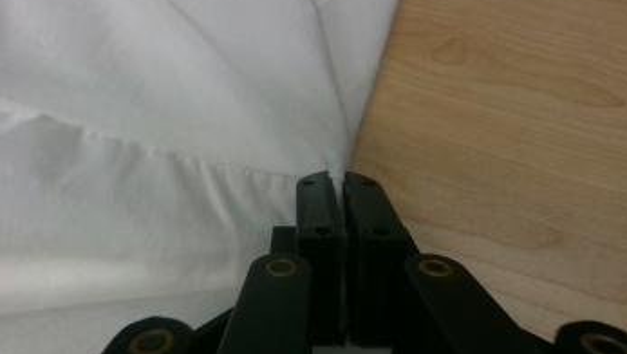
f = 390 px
Please determine how far apart the spot at (304, 51) and the garment at (94, 109) are. -> 7.9 centimeters.
Is the spot at (449, 226) nearer the camera than the garment at (94, 109), or is it the reverse? -> The spot at (449, 226).
Measured from the camera, is the spot at (335, 15) farther than the spot at (445, 150)? Write 1 for yes and 0 for no. -> 1
Camera distance of the spot at (467, 114)? -> 13.5 centimeters.
Which is farther away in this picture, the spot at (304, 51) or the spot at (550, 293)? -> The spot at (304, 51).
